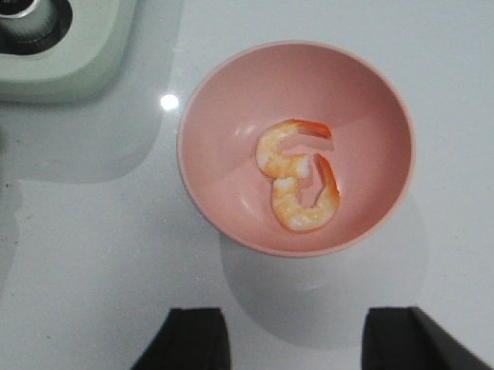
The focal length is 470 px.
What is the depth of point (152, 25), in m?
0.36
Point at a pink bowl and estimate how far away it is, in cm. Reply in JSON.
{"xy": [273, 83], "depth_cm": 30.4}
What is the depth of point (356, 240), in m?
0.24
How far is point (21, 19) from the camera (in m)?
0.27
